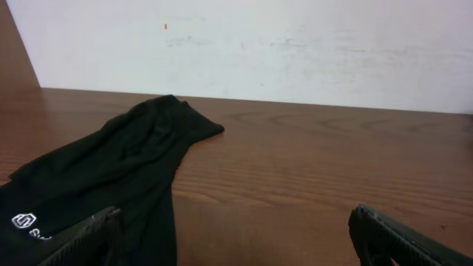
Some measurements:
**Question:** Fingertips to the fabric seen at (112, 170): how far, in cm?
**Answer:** 28.9 centimeters away.

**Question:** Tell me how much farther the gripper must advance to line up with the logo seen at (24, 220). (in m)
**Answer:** Roughly 0.106 meters ahead of the tips.

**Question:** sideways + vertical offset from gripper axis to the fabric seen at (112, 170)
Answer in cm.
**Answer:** Go 17.2 centimeters to the left and 11.7 centimeters down.

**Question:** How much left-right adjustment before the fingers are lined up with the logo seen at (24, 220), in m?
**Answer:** Something like 0.216 meters to the left.

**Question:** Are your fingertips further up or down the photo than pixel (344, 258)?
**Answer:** The fingertips are further up in the photo.

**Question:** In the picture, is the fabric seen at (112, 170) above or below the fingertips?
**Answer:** In the picture, the fabric seen at (112, 170) is above the fingertips.

